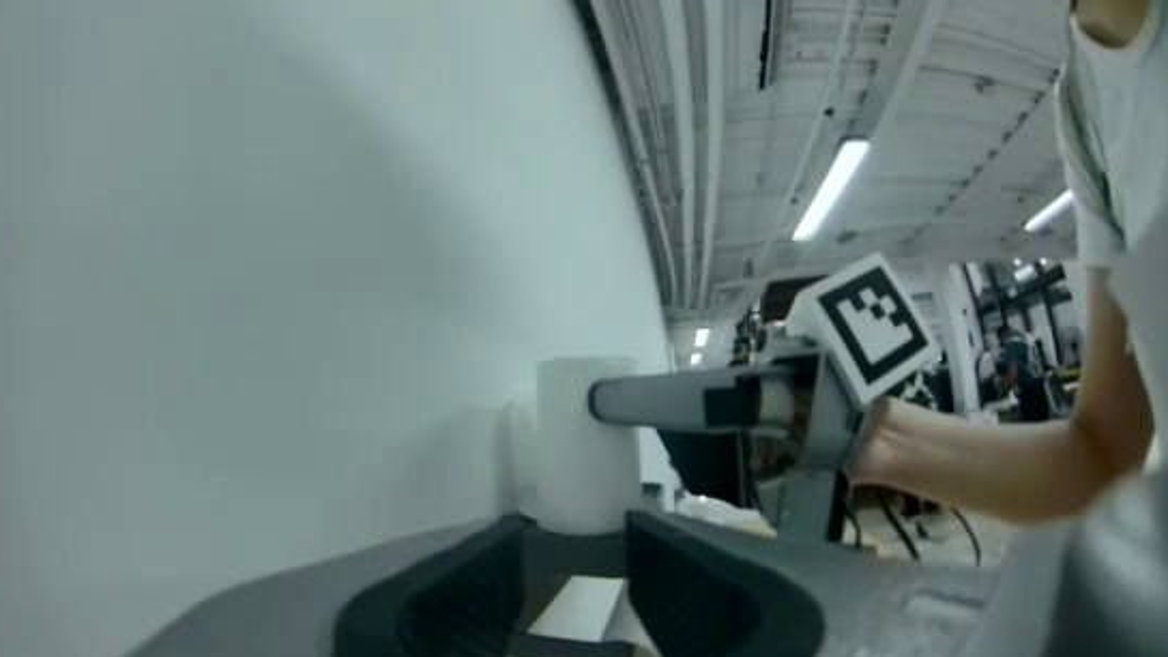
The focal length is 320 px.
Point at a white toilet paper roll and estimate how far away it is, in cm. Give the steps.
Location: (585, 462)
Opposite edges: (588, 359), (588, 533)
Size in the image = 533 - 359 = 174 px
True size ≈ 9.2 cm
Depth = focal length × true size / size in the image = 320 × 9.2 / 174 = 16.9 cm
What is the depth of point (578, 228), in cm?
43.5
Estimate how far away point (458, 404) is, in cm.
16.2
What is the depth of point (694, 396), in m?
0.154
